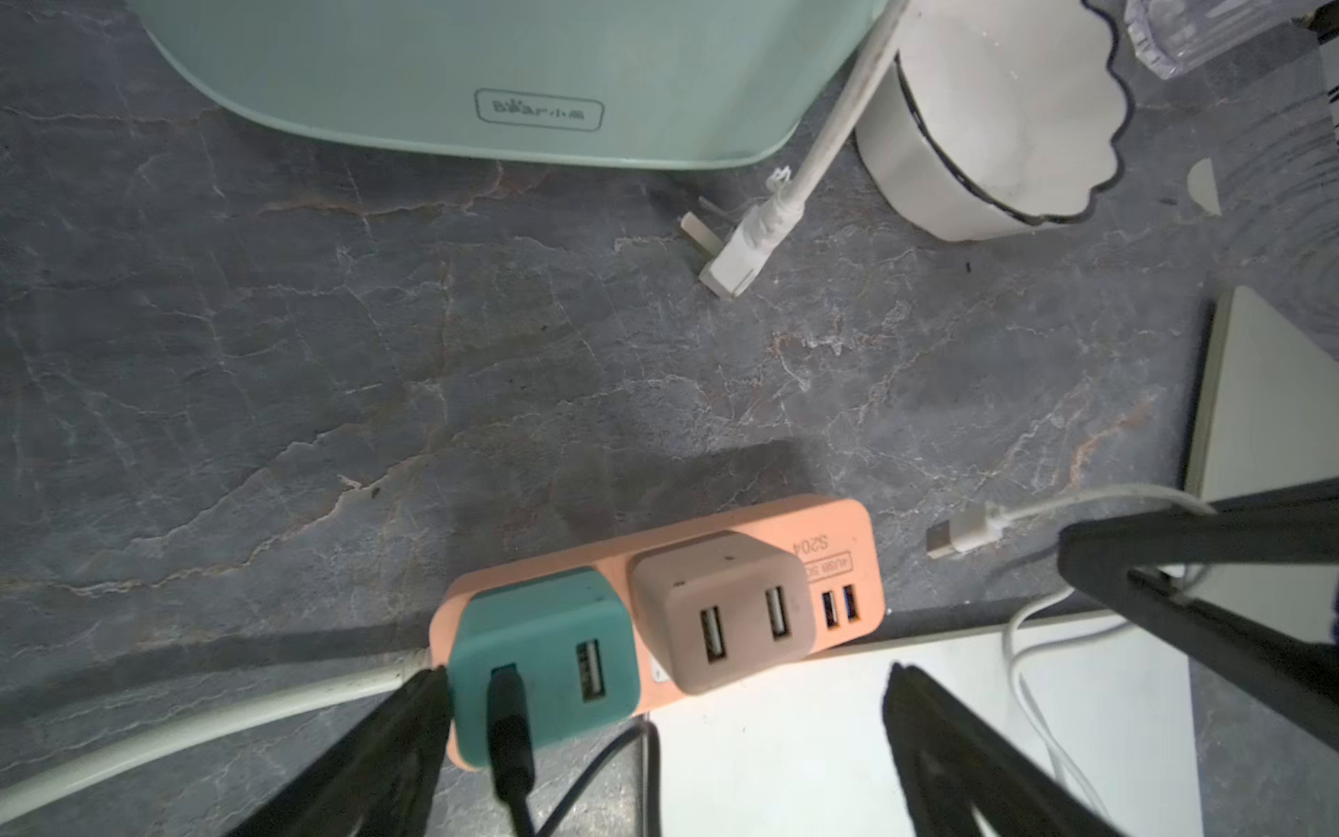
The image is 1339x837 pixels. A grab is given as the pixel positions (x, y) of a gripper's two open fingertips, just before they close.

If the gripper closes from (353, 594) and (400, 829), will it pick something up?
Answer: No

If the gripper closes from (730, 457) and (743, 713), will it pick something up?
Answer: Yes

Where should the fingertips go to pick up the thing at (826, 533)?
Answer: [[691, 725], [697, 465]]

